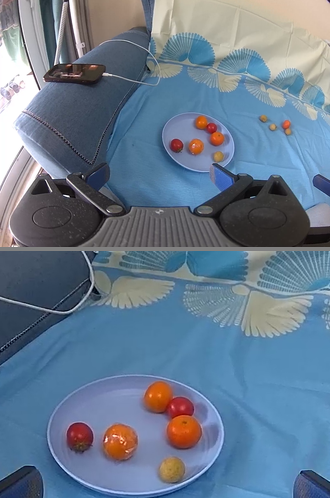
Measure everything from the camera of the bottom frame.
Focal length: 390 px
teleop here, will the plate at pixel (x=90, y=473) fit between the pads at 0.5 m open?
Yes.

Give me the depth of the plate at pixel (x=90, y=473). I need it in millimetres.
393 mm.

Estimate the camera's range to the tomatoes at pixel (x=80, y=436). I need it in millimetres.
411 mm.

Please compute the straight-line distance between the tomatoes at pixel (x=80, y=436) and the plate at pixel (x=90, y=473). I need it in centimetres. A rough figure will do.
4 cm.

